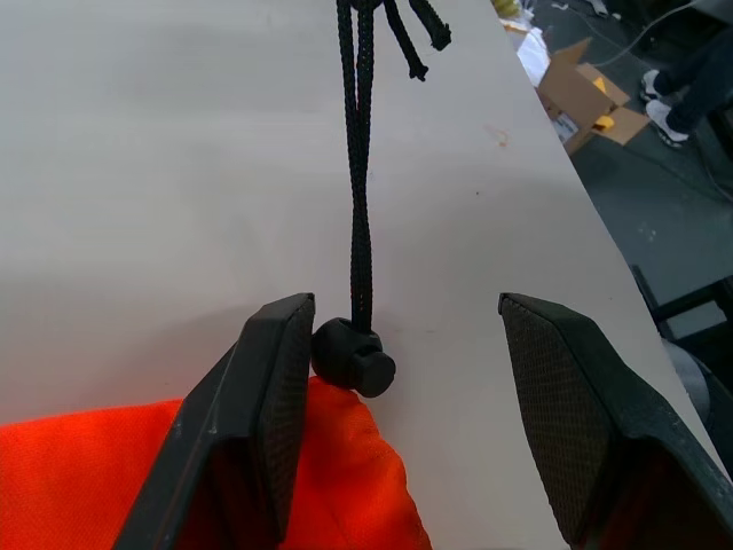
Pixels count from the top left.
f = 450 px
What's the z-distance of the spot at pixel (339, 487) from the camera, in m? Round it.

0.09 m

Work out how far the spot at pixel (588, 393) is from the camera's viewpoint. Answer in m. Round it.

0.07 m

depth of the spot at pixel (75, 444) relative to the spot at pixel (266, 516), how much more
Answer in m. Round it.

0.02 m

